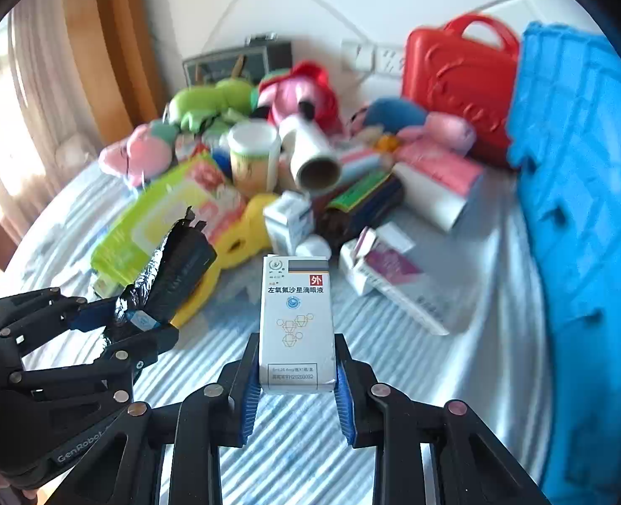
Would you say the white medicine box at (296, 318) is behind the point at (195, 260), depth-wise, from the camera's view?
No
I need to know: is the point at (444, 415) nearer the camera than the point at (160, 189) is?
Yes
In this picture, how far from the camera is the point at (324, 285)? In inches, please. Number only.
4.6
What depth would a depth sensor at the camera report for the point at (289, 84)? In inches, please. Number only.
10.8
I want to know how far the point at (457, 240) is from the camera. In inches, please. Number only.
10.4
Depth of the point at (344, 440) from the viewer? In inches, please. Number only.
5.8
